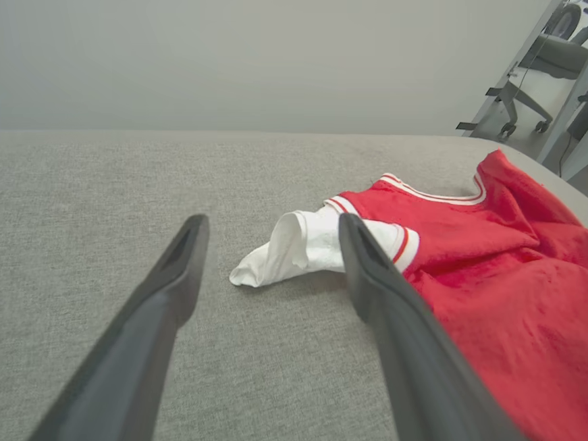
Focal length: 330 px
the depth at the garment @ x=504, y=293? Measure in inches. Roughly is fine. 9 in from the camera.
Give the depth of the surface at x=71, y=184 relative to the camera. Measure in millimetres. I'd estimate 239 mm.
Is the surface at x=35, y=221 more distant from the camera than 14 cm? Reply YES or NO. YES.
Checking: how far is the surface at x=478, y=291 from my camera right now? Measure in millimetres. The depth is 240 mm.
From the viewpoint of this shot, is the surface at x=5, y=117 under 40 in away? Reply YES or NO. YES.
